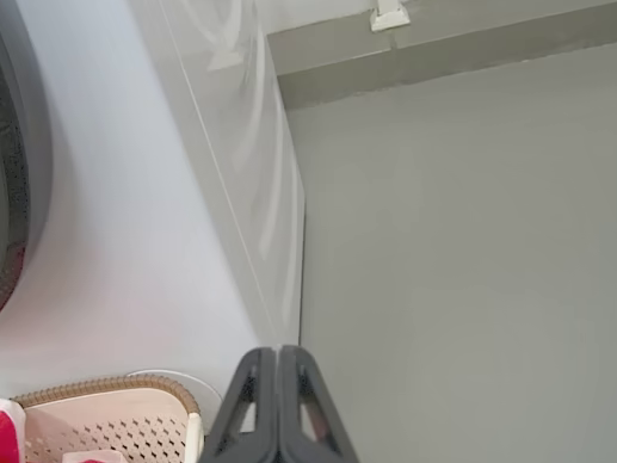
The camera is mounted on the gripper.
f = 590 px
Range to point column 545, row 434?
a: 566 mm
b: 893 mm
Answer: a
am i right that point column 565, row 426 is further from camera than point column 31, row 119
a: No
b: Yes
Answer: b
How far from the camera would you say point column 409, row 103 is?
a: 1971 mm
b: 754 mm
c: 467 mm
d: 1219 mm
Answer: d
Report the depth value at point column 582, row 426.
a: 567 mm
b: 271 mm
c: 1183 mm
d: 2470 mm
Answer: a
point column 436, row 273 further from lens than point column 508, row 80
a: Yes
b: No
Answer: b
